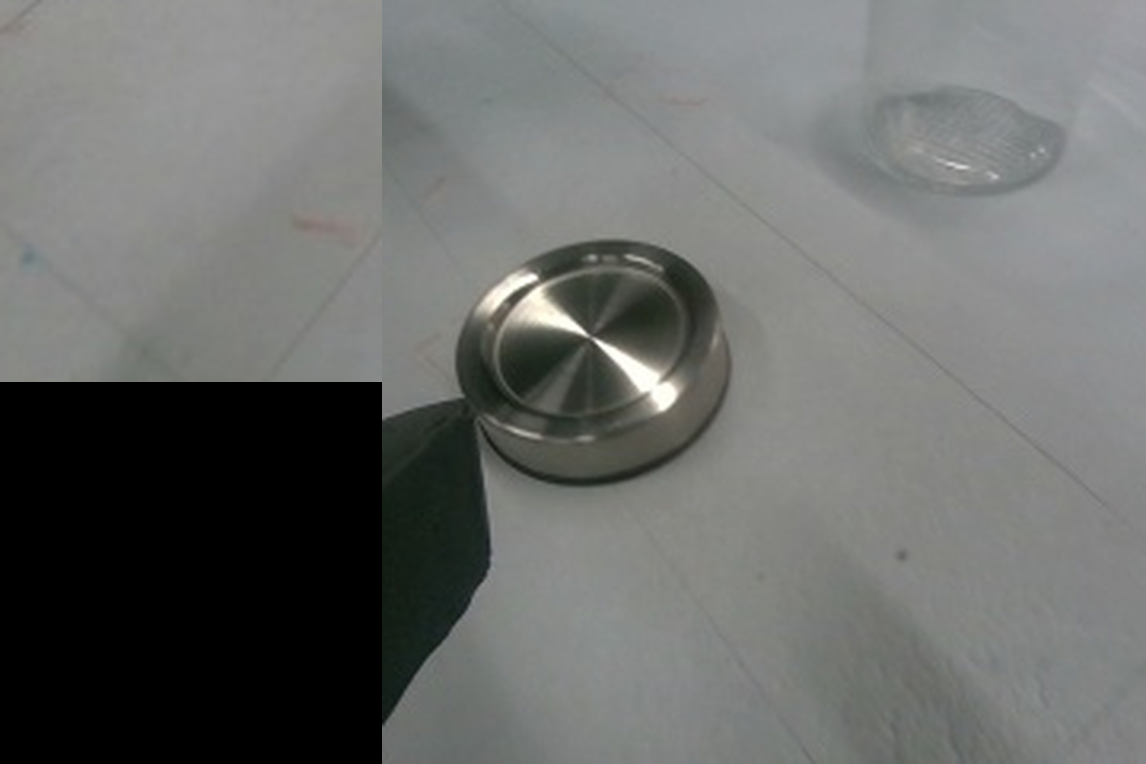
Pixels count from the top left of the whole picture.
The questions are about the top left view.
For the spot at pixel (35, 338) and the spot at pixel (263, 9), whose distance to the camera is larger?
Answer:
spot at pixel (263, 9)
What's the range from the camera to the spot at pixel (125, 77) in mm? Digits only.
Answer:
181
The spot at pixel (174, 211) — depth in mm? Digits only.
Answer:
168
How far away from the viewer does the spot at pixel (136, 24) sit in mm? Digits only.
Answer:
186
